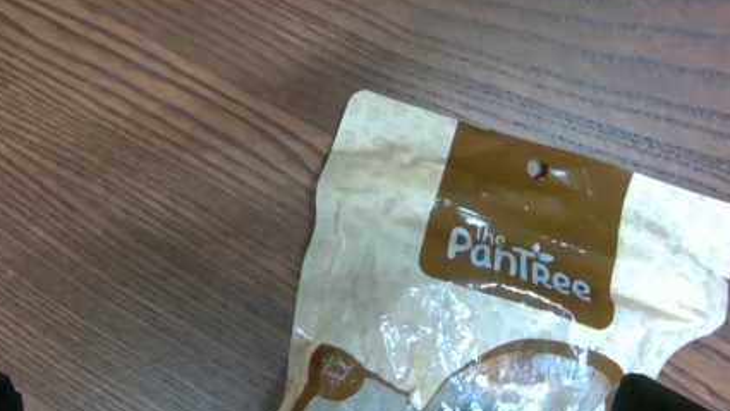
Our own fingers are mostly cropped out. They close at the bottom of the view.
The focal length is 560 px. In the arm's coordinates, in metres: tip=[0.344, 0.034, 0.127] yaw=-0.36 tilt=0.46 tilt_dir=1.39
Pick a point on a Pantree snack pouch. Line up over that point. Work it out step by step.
Pantree snack pouch: pixel (516, 274)
Spot straight below the gripper: (329, 296)
Gap right in the image ≈ 0.067 m
Gap up in the image ≈ 0.011 m
Image right, in the arm's axes = (cos(yaw), sin(yaw)) = (cos(-0.36), sin(-0.36)) = (0.936, -0.352)
Image up, in the arm's axes = (-sin(yaw), cos(yaw)) = (0.352, 0.936)
Move = gap right × image right + gap up × image up = 0.067 × (0.936, -0.352) + 0.011 × (0.352, 0.936) = (0.067, -0.013) m
New position = tip + move = (0.344, 0.034) + (0.067, -0.013) = (0.411, 0.021) m
Distance to move = √(0.067² + (-0.013)²) = 0.068 m
Already lined up (within 0.02 m)? 0.068 ≥ 0.02, so no
